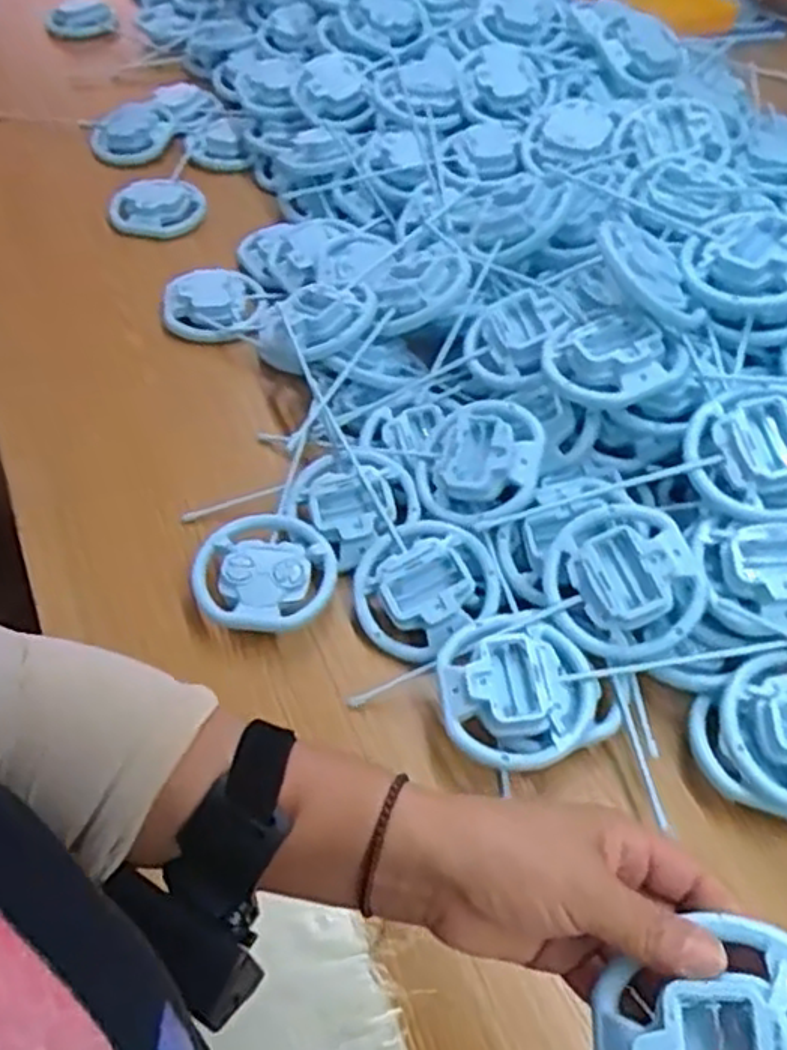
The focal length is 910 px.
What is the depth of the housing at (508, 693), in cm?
59.4
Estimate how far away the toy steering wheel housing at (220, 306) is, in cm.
92.7
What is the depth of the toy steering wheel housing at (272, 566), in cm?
68.9
